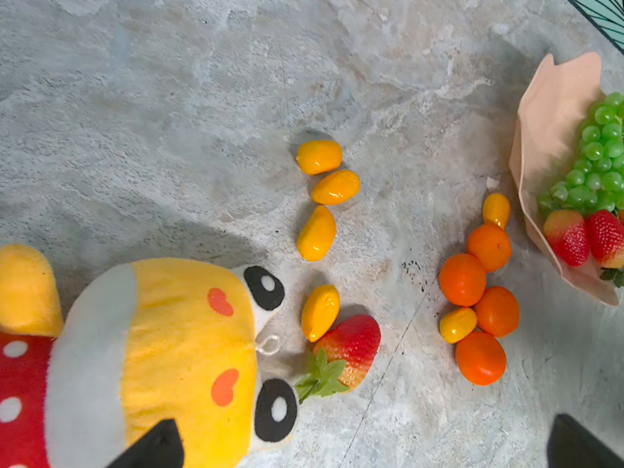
Prompt: Right or left: which way to slide the gripper toward the peach-pink fruit bowl at [552, 112]? Answer in a sentence.
Response: Pretty sure it's right.

